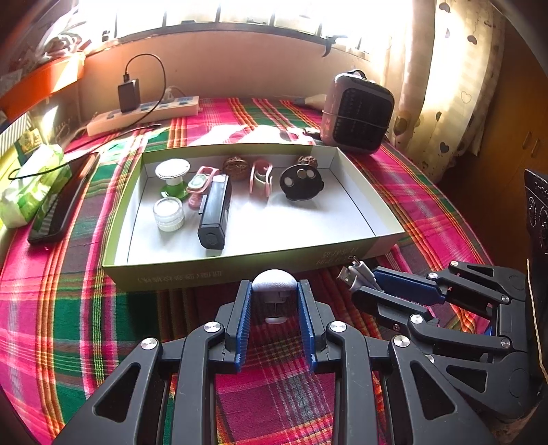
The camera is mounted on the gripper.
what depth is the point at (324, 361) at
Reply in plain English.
I'd estimate 6.4 centimeters.
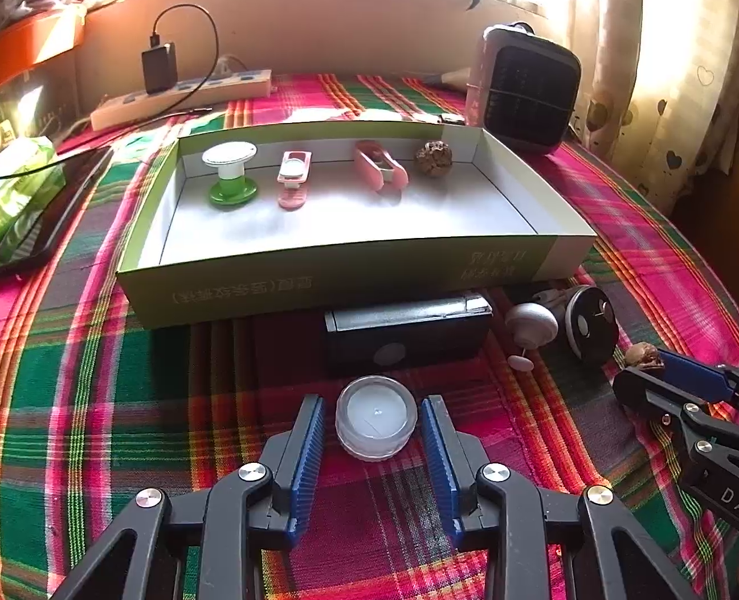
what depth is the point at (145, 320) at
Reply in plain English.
I'd estimate 13.2 centimeters.
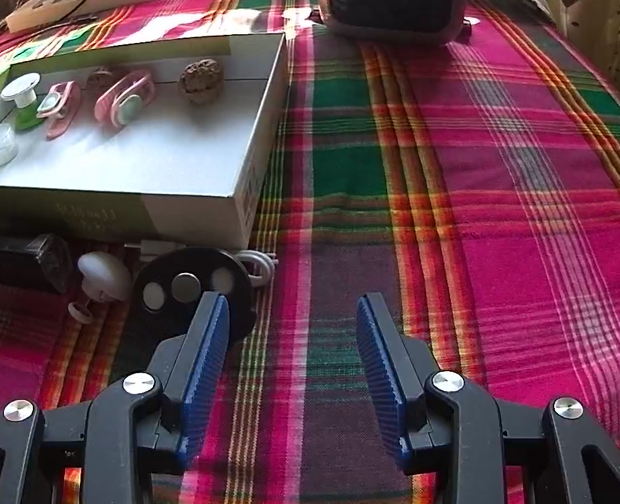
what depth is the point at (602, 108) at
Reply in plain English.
I'd estimate 23.9 centimeters.
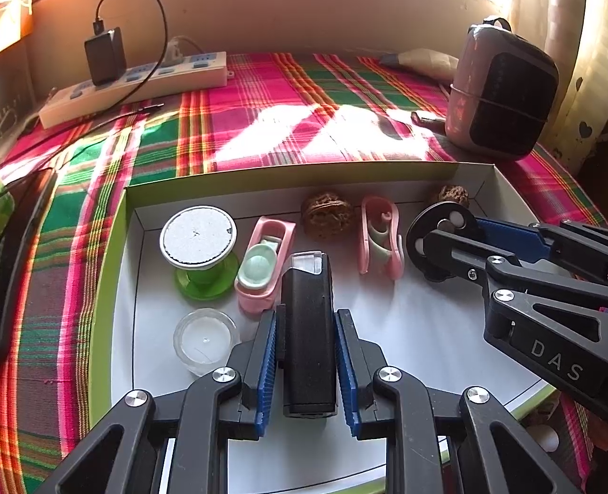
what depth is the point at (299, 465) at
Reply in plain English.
I'd estimate 9.2 centimeters.
